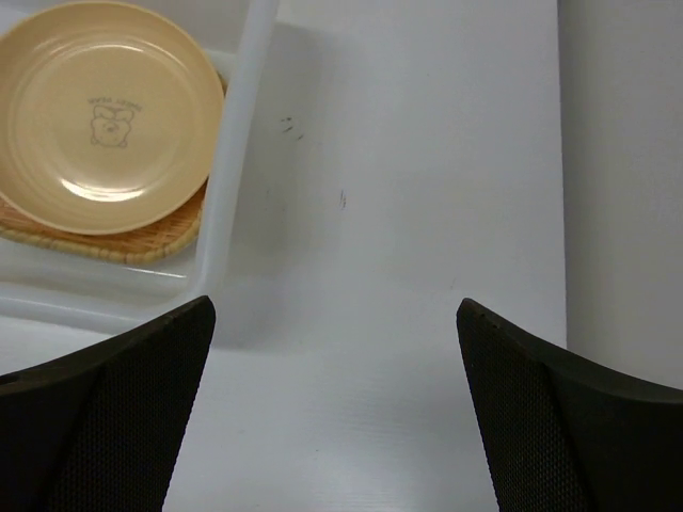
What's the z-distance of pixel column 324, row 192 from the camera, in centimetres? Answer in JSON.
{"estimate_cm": 40.2}
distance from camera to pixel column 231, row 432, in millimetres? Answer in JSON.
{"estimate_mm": 348}
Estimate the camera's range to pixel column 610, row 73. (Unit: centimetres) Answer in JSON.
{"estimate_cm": 43.3}
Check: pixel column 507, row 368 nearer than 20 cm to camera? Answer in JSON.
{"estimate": true}
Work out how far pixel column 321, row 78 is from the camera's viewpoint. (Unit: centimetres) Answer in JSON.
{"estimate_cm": 42.7}
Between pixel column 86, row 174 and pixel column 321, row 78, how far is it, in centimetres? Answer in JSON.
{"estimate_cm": 23.6}
